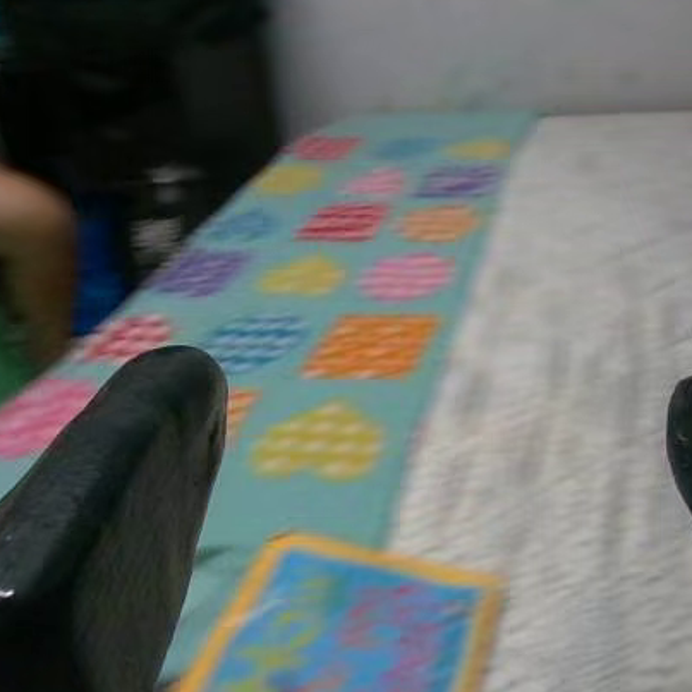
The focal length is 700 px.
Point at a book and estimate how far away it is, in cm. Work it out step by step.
Location: (351, 673)
Edge pixels: (213, 629), (478, 689)
Apparent size = √((478 − 213)² + (689 − 629)²) = 272 px
Real size ≈ 18.8 cm
Distance from the camera = focal length × real size / apparent size = 700 × 18.8 / 272 = 48.4 cm
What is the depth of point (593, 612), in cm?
48.0
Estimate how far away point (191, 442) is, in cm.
8.8
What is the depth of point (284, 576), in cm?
52.3
